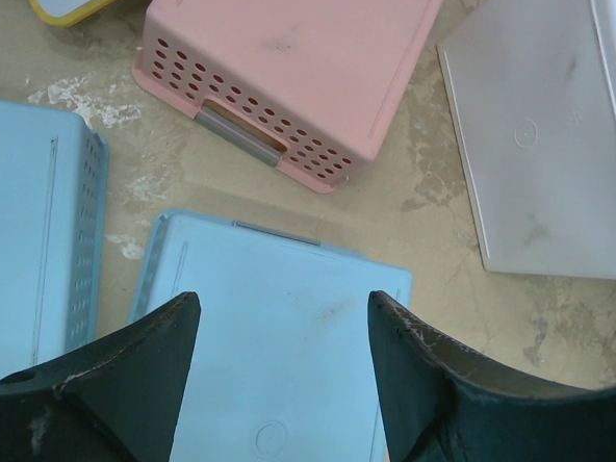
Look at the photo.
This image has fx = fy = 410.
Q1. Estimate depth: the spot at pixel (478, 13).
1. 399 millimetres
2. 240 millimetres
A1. 1

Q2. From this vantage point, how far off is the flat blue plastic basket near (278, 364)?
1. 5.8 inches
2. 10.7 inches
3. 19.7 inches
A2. 2

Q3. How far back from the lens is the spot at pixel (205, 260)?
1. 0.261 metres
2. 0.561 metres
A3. 1

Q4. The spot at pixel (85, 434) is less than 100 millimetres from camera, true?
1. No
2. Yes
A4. 2

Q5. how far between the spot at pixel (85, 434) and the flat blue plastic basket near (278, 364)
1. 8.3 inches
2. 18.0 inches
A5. 1

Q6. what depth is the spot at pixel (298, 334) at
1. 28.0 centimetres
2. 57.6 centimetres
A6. 1

